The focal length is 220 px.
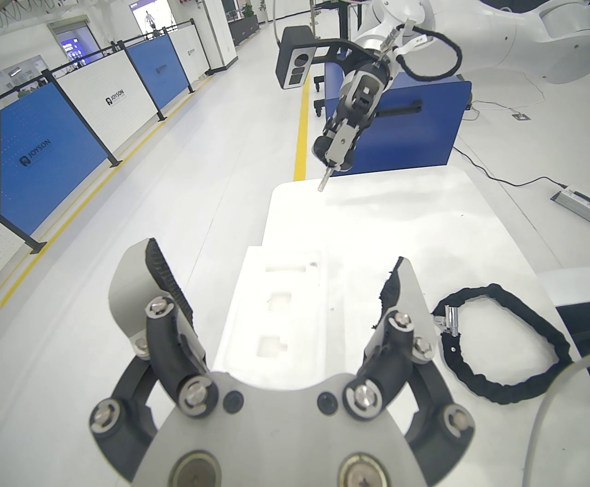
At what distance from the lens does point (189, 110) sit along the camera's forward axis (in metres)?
3.665

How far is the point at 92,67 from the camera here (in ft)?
7.996

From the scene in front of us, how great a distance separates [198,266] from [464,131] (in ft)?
7.892

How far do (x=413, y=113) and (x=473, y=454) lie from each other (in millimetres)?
784

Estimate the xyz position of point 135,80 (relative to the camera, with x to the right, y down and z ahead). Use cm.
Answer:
(-218.2, -247.2, 307.9)

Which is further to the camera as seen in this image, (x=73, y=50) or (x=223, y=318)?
(x=73, y=50)

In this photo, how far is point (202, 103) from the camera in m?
3.777

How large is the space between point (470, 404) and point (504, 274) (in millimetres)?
275

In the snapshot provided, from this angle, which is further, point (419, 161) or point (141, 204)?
point (141, 204)

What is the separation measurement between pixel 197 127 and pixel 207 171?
4.513 ft

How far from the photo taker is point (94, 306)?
53.89 inches

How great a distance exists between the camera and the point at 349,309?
1.485ft

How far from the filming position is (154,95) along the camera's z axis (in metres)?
3.475

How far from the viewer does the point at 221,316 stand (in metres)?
1.160

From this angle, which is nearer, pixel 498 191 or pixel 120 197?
pixel 498 191

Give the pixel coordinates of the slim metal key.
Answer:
[322, 181]

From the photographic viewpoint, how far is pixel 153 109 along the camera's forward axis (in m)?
3.454

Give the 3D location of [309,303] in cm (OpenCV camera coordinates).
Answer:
(5.5, 11.2, 44.3)
